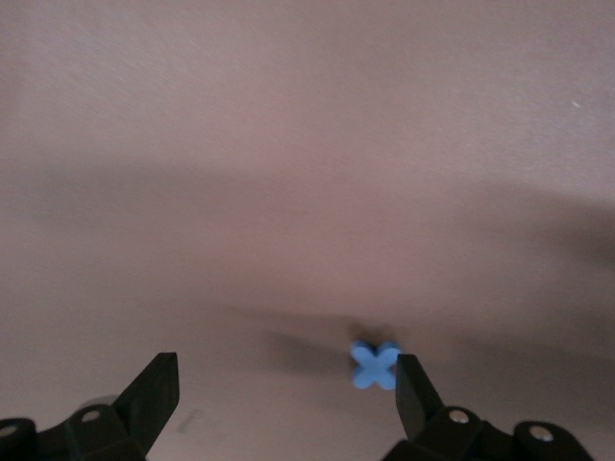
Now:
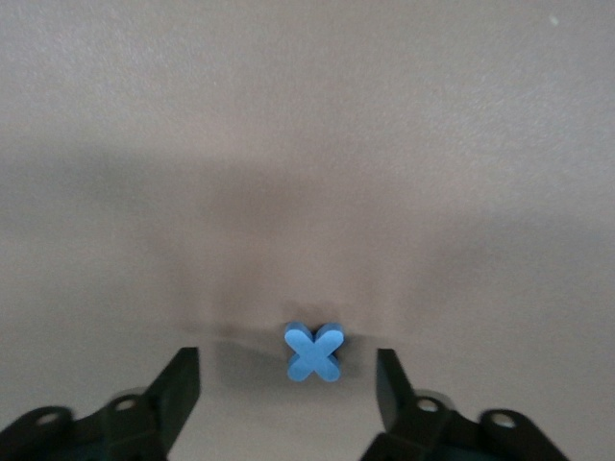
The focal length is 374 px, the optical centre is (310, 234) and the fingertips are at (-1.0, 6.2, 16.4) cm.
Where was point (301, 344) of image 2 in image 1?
[364, 358]
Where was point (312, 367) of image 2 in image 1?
[373, 377]
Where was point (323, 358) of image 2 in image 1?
[382, 370]
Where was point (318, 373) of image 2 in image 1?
[378, 382]
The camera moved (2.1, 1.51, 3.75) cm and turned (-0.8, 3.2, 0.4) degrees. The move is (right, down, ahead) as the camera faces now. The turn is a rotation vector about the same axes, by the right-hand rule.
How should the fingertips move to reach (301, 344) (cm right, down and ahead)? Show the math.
Match in image 1: (364, 358)
Lens distortion: small
With the camera's turn undone = (364, 358) rotated by (0.8, -3.2, -0.4) degrees = (343, 351)
Shift in x = 343 - 301 = 42 px
Pixels from centre = 343 - 310 = 33 px
Depth = (focal length × move right - pixels from centre × move ahead) / shift = (374 × 2.1 - 33 × 3.75) / 42 = (785.4 - 123.75) / 42 = 661.65 / 42 = 15.8 cm
Right of the camera = (x - centre x) × depth / focal length = (301 - 310) × 15.8 / 374 = -0.4 cm
Down from the camera = (y - centre y) × depth / focal length = (344 - 234) × 15.8 / 374 = 4.6 cm
From the fingertips = (right, down, depth) - fingertips = (-0.4, 4.6, 15.8) - (-1.0, 6.2, 16.4) = (0.6, -1.6, -0.6) cm
Would closing now pinch that exact spot? maybe
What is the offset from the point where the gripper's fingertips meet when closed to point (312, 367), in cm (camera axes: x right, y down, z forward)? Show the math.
Match in image 1: (373, 377)
Lens distortion: small
With the camera's turn undone = (373, 377) rotated by (0.8, -3.2, -0.4) degrees = (352, 370)
Shift in x = 352 - 312 = 40 px
Pixels from centre = 352 - 310 = 42 px
Depth = (focal length × move right - pixels from centre × move ahead) / shift = (374 × 2.1 - 42 × 3.75) / 40 = (785.4 - 157.5) / 40 = 627.9 / 40 = 15.7 cm
Right of the camera = (x - centre x) × depth / focal length = (312 - 310) × 15.7 / 374 = 0.1 cm
Down from the camera = (y - centre y) × depth / focal length = (367 - 234) × 15.7 / 374 = 5.6 cm
From the fingertips = (right, down, depth) - fingertips = (0.1, 5.6, 15.7) - (-1.0, 6.2, 16.4) = (1.1, -0.6, -0.7) cm
Would closing now pinch that exact spot? yes
